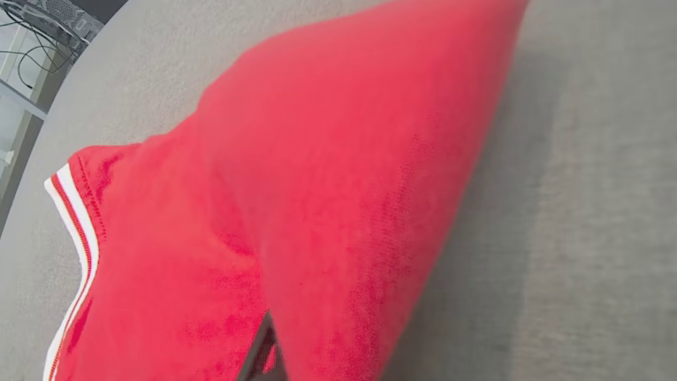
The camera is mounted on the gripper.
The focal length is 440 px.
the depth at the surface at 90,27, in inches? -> 40.0 inches.
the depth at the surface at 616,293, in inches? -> 3.6 inches.
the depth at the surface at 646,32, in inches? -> 4.3 inches.
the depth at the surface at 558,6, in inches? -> 5.0 inches.
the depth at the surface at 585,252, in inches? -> 3.8 inches.
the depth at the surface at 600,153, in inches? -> 4.1 inches.
